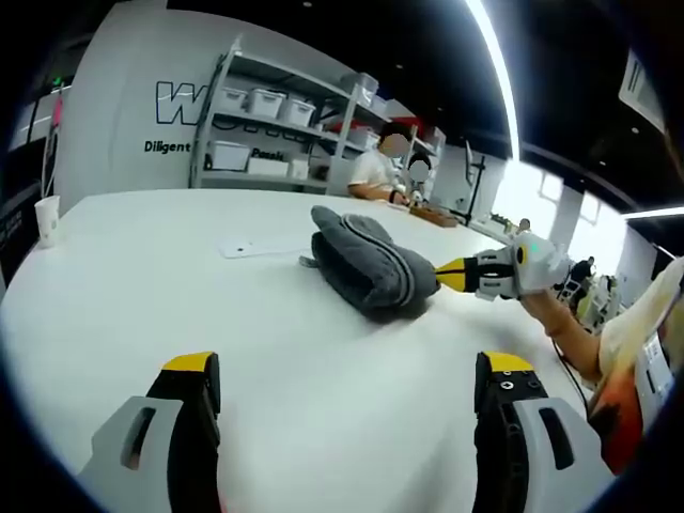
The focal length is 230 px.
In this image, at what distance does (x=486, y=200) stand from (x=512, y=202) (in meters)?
0.678

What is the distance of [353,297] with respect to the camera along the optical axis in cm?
28.1

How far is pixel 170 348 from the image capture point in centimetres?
13.8

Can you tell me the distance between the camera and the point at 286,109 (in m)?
1.766

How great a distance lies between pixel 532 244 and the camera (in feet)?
0.694

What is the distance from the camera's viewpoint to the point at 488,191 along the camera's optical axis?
4.591 metres

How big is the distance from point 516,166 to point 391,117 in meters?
3.339

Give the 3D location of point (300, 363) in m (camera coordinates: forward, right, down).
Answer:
(0.178, -0.039, 0.092)

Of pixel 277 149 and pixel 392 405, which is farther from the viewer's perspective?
pixel 277 149

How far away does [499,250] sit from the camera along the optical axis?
28.6 centimetres

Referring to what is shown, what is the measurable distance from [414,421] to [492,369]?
100 millimetres

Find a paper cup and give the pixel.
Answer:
(47, 219)

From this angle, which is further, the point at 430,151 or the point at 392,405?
the point at 430,151

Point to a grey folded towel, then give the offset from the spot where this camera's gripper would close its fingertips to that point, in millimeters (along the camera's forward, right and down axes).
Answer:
[363,262], offset (138, 23, -44)

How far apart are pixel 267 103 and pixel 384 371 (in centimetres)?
211.1

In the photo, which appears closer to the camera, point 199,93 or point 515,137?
point 199,93

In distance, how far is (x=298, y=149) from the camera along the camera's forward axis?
2638 millimetres

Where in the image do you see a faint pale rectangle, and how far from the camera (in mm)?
(251, 249), 355 mm

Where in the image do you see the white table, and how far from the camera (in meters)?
(160, 289), 0.195 meters

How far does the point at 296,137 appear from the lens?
8.312 feet

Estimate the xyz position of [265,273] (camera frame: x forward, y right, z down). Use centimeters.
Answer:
(30.0, -11.2, 2.2)
